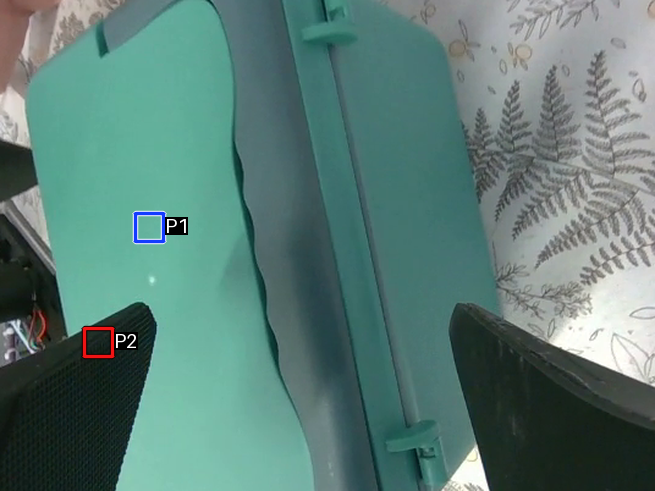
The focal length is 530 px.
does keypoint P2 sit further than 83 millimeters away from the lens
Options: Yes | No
Yes
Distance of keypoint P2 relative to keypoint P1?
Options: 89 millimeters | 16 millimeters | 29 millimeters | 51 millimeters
89 millimeters
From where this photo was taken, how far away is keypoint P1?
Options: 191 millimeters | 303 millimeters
191 millimeters
